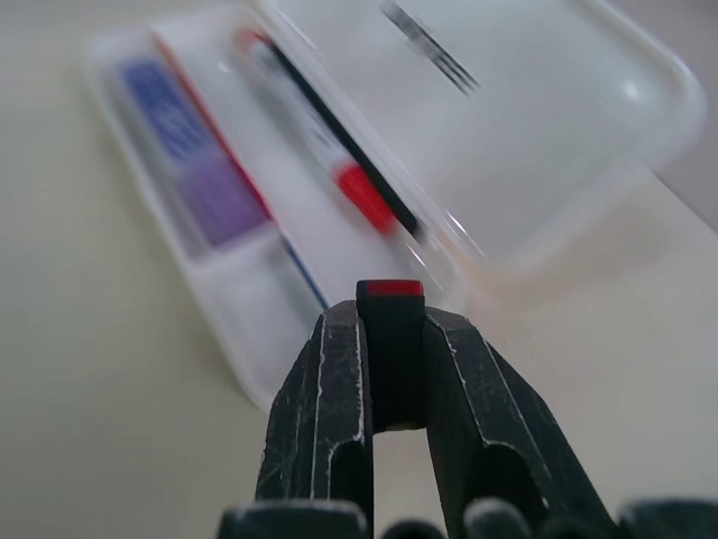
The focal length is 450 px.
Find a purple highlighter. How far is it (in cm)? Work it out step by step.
Position in the image: (183, 151)
Edge pixels: (155, 169), (209, 131)
Size in the image = sqrt((209 - 155)^2 + (169 - 131)^2) = 66 px
Real size ≈ 2.9 cm
Depth = focal length * real size / size in the image = 450 * 2.9 / 66 = 19.8 cm
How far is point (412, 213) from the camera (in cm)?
18.3
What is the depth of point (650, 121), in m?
0.137
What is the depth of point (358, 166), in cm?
19.1
